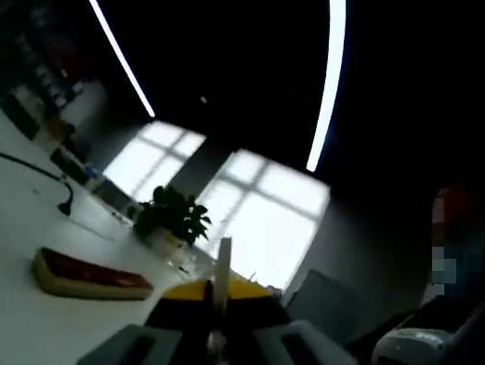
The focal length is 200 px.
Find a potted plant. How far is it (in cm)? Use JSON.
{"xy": [170, 222], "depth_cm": 98.7}
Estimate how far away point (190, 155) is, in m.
3.49
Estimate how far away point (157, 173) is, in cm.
339.1
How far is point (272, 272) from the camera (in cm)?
228.5
